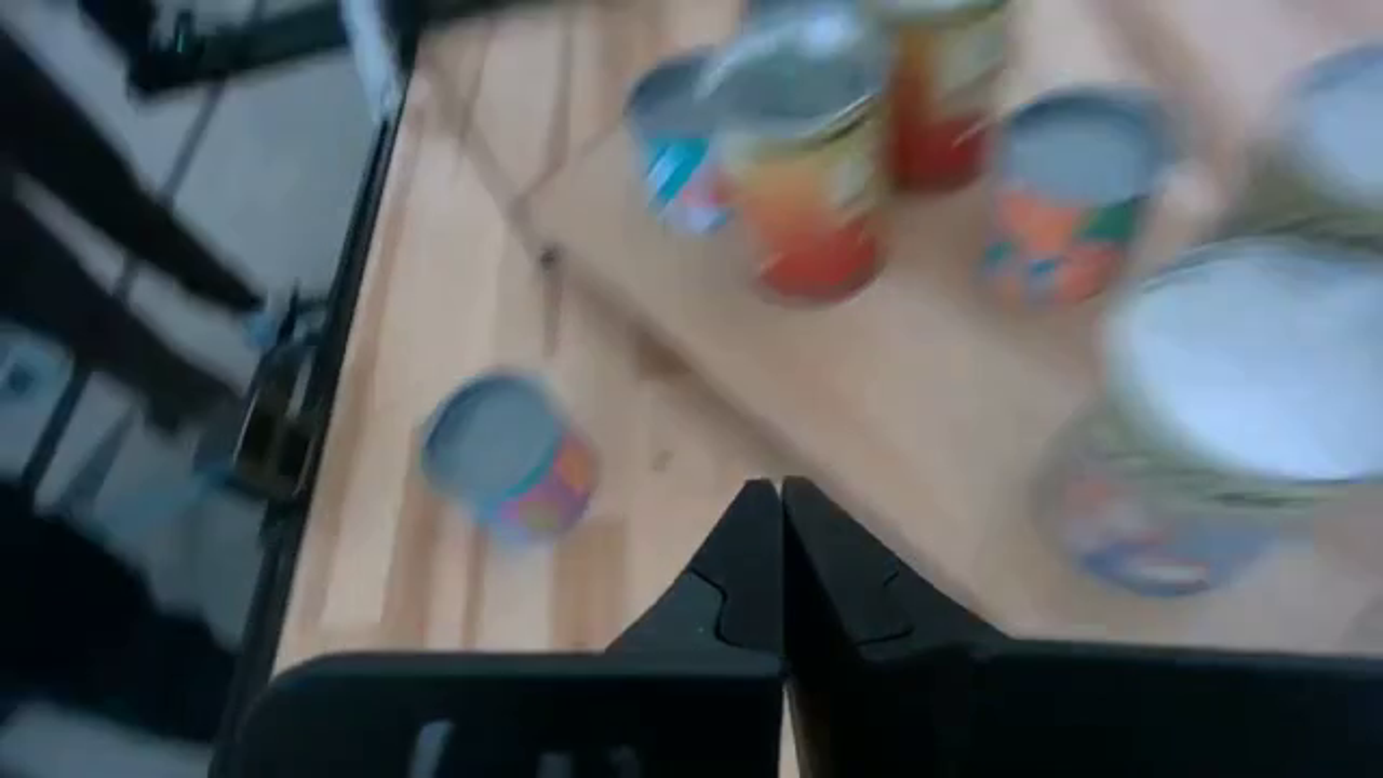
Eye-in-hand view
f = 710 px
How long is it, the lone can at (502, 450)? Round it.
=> around 8 cm
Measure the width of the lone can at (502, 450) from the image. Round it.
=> around 6 cm
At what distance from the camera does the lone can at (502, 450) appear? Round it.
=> around 31 cm
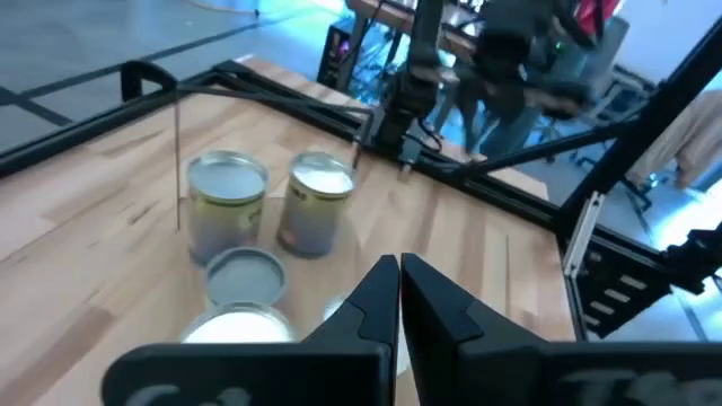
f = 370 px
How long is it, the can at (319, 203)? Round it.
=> around 11 cm
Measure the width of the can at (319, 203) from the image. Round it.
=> around 6 cm
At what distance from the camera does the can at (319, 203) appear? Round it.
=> around 35 cm
